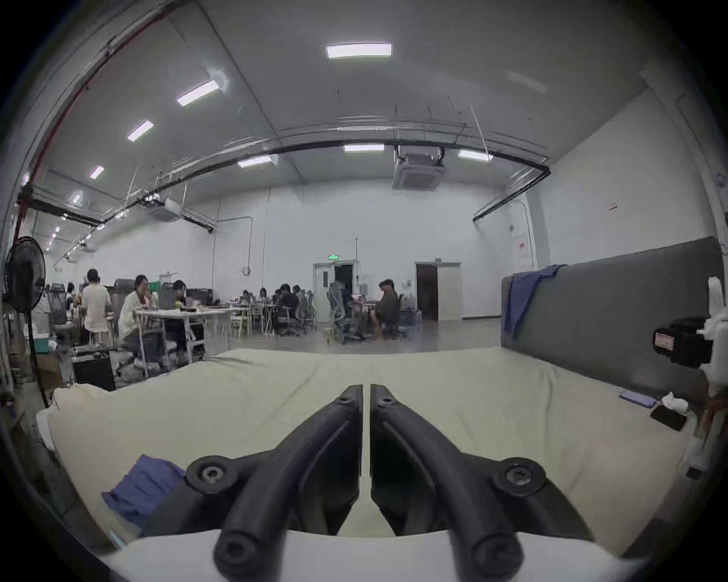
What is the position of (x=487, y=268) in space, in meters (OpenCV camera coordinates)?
(4.630, -0.888, 7.250)

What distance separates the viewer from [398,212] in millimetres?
7394

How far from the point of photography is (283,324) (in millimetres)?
4857

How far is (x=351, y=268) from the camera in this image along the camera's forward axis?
7352mm

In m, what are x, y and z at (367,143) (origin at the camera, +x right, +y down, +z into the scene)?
(0.060, -2.838, 3.496)

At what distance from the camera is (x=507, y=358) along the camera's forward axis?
1058 mm

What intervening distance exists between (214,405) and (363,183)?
821.3 cm

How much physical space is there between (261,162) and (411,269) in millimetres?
6163

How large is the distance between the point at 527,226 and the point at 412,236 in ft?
14.475

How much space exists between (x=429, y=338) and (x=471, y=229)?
5126mm

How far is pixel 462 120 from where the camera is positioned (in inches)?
154.24

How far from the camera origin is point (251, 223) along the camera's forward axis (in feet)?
24.493

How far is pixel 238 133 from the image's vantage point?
4.049m

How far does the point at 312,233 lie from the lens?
7.418 metres

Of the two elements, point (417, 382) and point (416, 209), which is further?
point (416, 209)

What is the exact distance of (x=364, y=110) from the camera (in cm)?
390.2

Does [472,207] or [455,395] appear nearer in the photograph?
[455,395]

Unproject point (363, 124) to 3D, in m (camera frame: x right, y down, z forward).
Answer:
(-0.015, -4.124, 4.278)

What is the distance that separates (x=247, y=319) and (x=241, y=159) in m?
3.652

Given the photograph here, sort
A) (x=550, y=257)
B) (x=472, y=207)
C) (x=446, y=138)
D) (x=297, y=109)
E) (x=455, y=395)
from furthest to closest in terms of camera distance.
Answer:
(x=472, y=207), (x=550, y=257), (x=446, y=138), (x=297, y=109), (x=455, y=395)

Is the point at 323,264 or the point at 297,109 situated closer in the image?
the point at 297,109

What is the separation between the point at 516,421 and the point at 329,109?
5.860 metres

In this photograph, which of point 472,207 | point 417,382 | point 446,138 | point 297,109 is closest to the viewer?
point 417,382
